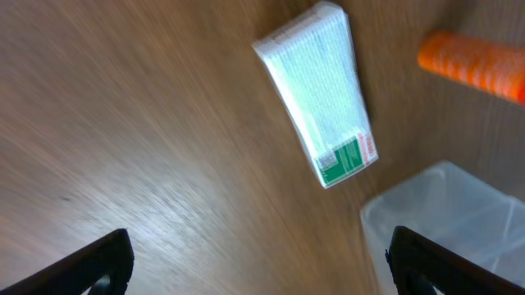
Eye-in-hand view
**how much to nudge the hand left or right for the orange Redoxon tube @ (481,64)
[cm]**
13.6 cm right

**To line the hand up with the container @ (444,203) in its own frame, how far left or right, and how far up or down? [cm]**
17.2 cm right, then 8.5 cm down

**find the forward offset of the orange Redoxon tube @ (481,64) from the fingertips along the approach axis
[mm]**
98 mm

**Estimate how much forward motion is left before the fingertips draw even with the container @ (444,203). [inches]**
5.1 in

